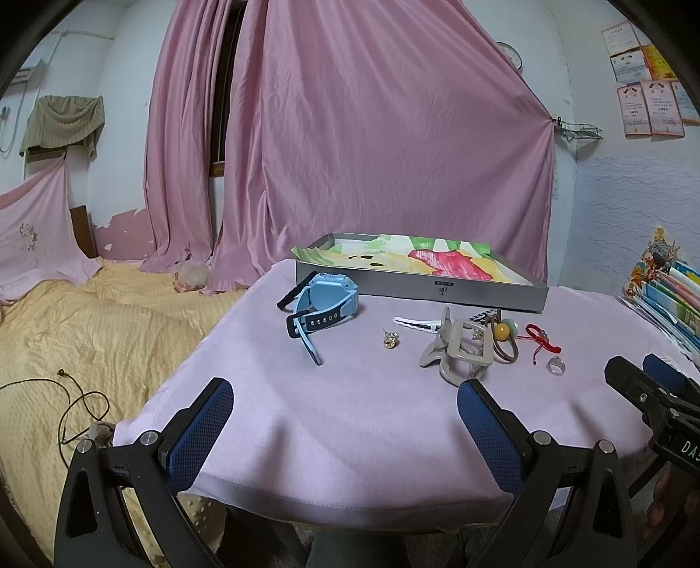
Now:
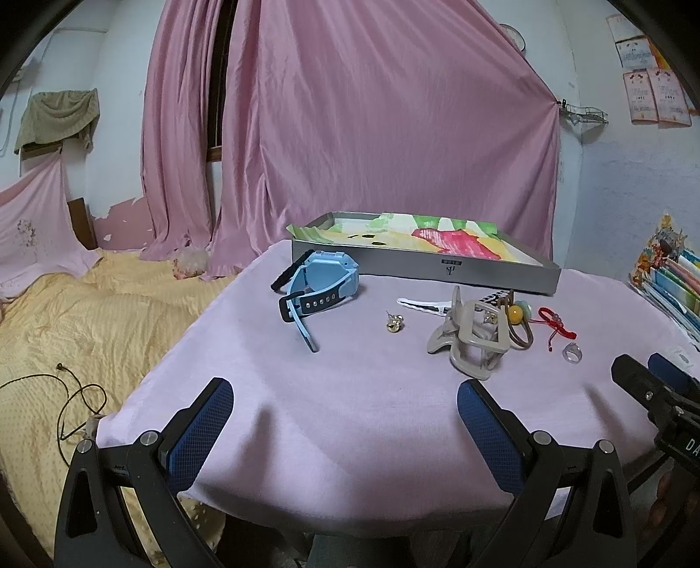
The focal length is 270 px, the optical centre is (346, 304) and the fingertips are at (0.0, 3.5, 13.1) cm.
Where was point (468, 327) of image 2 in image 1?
[456, 343]
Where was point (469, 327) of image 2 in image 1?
[457, 343]
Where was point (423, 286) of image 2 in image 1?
[417, 306]
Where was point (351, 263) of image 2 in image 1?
[352, 285]
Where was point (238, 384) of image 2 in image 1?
[251, 395]
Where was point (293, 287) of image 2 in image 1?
[298, 306]
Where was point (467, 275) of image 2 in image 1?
[458, 295]
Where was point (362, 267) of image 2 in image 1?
[361, 287]
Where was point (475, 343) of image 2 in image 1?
[462, 358]
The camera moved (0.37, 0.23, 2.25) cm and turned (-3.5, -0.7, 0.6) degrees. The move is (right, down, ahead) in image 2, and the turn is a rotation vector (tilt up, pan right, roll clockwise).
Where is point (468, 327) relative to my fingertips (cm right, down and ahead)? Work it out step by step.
In image 1: (456, 343)
Lens distortion: small
With the camera's turn undone = (456, 343) rotated by (3.5, 0.7, -0.6) degrees = (459, 325)
Shift in x = 459 − 468 = -9 px, too small to triangulate
Estimated depth ≈ 16.7 cm
Right of the camera ≈ 8.2 cm
Down from the camera ≈ 1.5 cm
Offset = (right, down, depth) − fingertips = (8.2, 1.5, 16.7) − (0.0, 3.5, 13.1) = (8.2, -2.0, 3.6) cm
Would closing now pinch that exact spot? no
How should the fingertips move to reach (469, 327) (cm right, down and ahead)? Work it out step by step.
In image 1: (457, 343)
Lens distortion: small
With the camera's turn undone = (457, 343) rotated by (3.5, 0.7, -0.6) degrees = (460, 325)
Shift in x = 460 − 469 = -9 px, too small to triangulate
Estimated depth ≈ 16.7 cm
Right of the camera ≈ 8.2 cm
Down from the camera ≈ 1.5 cm
Offset = (right, down, depth) − fingertips = (8.2, 1.5, 16.7) − (0.0, 3.5, 13.1) = (8.2, -2.0, 3.6) cm
Would closing now pinch that exact spot? no
